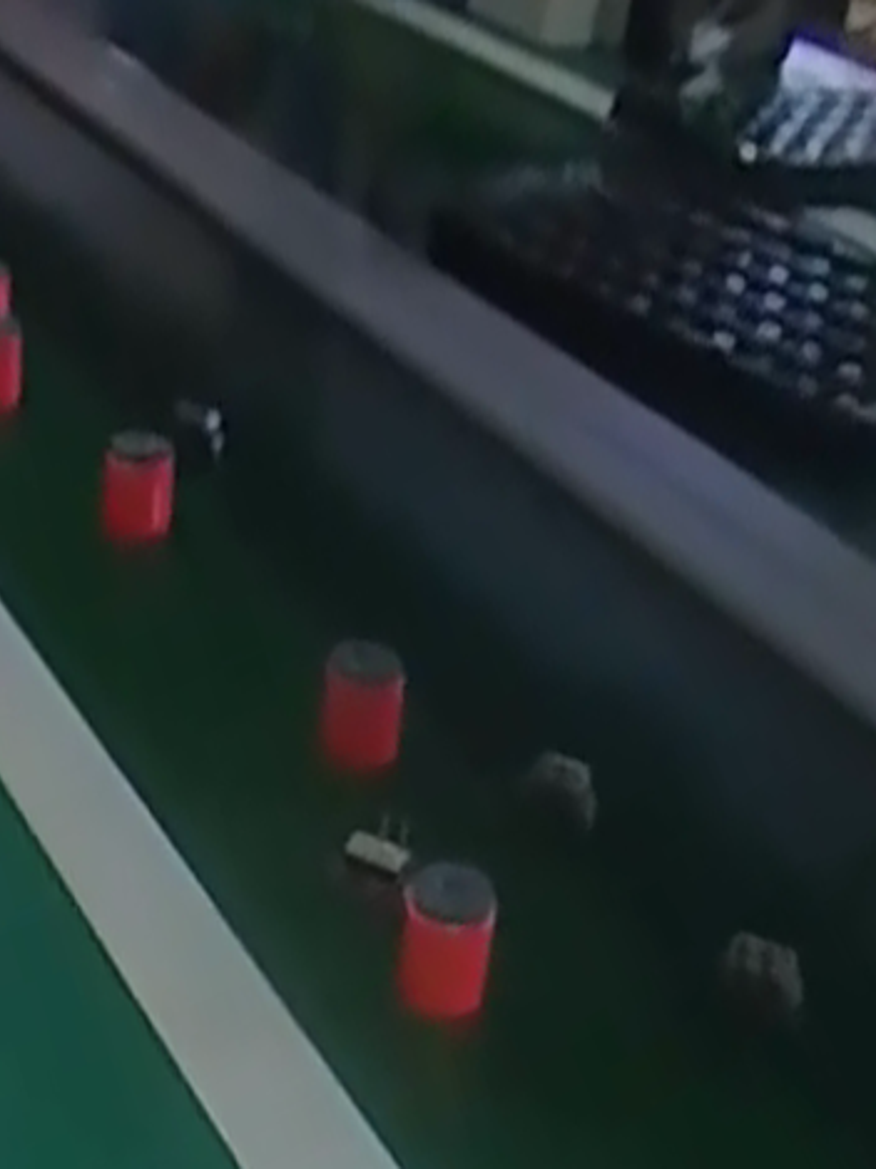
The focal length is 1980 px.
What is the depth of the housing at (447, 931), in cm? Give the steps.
Edges: (453, 861), (440, 1021)
Actual span ~ 5.1 cm
Span in the image = sqrt((453 - 440)**2 + (1021 - 861)**2) = 161 px
Distance from the camera = focal length * actual span / span in the image = 1980 * 5.1 / 161 = 62.7 cm
